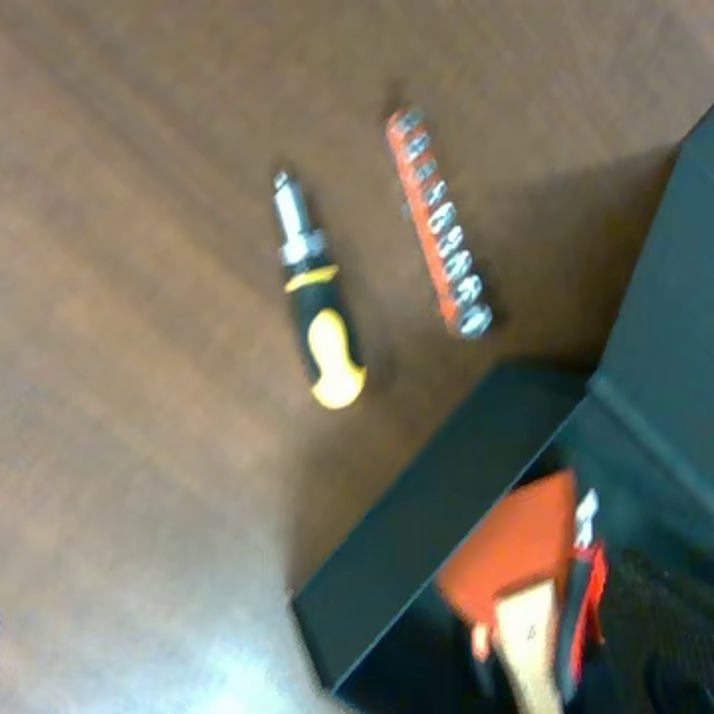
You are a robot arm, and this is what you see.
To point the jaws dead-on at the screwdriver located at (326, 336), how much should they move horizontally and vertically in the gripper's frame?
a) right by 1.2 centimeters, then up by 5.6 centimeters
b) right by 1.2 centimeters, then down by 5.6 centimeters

b

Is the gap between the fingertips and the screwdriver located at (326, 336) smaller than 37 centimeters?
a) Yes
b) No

a

